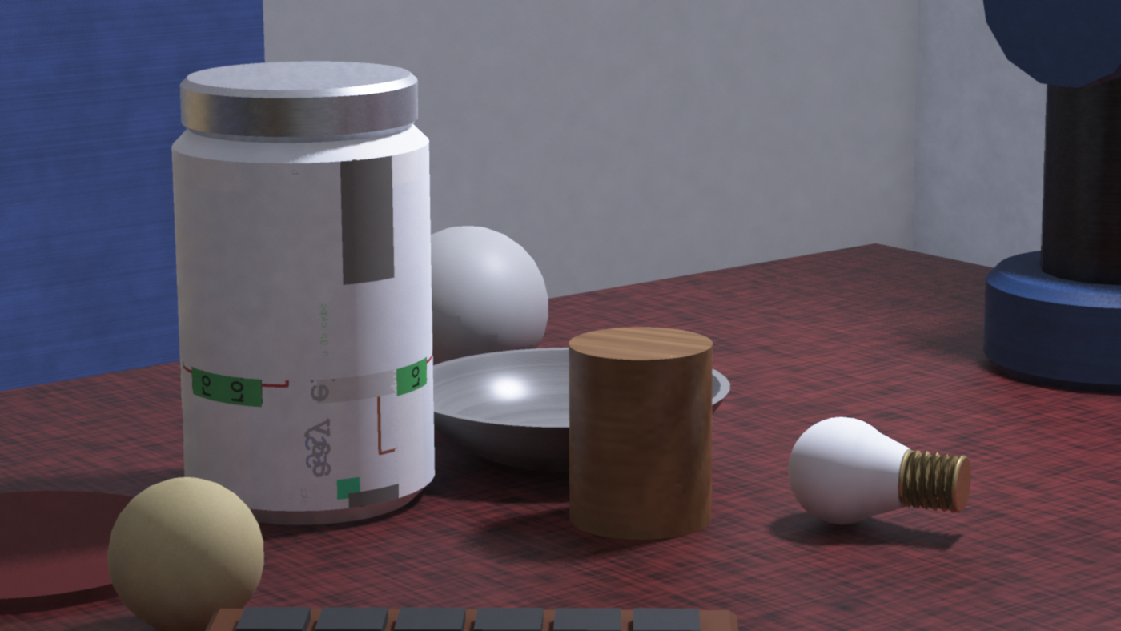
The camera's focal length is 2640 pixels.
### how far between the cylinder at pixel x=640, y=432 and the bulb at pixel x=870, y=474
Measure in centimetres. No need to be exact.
7 centimeters

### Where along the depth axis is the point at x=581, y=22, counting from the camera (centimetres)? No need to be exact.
456 centimeters

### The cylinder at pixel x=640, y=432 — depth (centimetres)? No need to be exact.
75 centimeters

